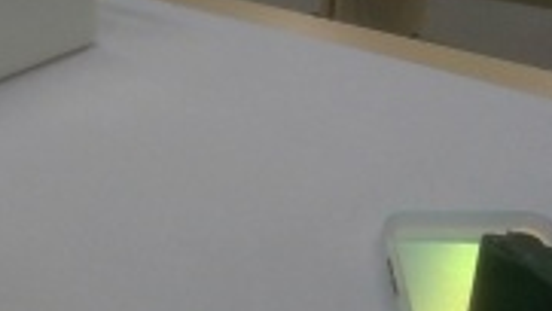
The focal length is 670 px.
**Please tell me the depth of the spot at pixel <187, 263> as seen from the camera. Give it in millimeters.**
297 millimeters from the camera.

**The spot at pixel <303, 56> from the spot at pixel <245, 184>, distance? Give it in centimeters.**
17.7 centimeters

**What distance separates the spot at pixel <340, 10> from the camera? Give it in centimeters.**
It's roughly 202.7 centimeters from the lens.

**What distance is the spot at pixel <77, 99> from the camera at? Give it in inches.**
I'd estimate 17.1 inches.

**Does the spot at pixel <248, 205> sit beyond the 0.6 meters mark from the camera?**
no

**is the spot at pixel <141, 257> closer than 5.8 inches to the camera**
no

